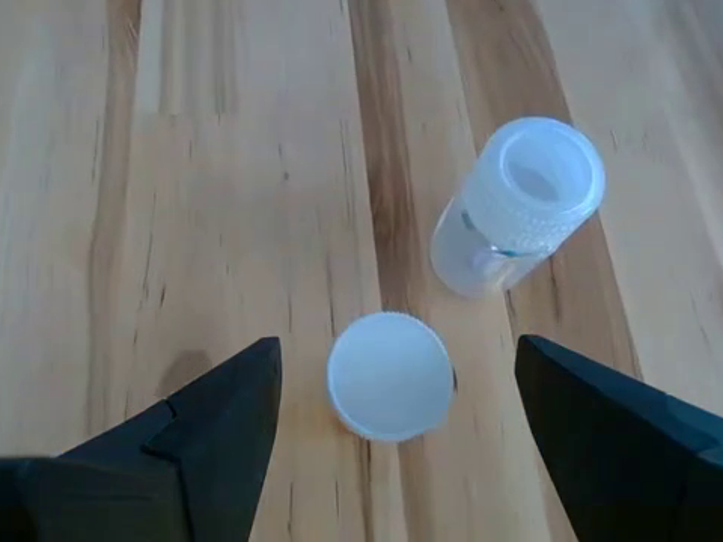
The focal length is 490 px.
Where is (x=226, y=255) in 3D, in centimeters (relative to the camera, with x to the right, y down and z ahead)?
(-4.7, -0.5, 17.0)

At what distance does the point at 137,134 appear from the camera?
184mm

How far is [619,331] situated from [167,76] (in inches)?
7.78

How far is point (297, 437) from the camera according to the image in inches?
5.97

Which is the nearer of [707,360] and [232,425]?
[232,425]

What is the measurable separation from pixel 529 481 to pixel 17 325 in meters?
0.172

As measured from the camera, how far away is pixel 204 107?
191 millimetres

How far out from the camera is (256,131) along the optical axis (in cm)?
18.9

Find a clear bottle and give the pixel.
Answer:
(514, 204)

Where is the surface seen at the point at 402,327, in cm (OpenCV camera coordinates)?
(0.9, 1.2, 10.3)

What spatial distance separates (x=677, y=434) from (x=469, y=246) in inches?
3.37

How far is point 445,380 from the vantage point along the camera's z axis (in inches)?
3.97

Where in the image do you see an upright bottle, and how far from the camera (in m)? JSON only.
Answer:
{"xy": [390, 375], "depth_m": 0.100}

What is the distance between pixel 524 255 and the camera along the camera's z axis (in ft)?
0.437

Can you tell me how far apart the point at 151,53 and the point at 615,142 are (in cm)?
19.4

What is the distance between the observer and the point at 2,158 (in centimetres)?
17.6

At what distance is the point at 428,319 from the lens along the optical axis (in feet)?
0.552

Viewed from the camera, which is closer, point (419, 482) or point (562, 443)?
point (562, 443)
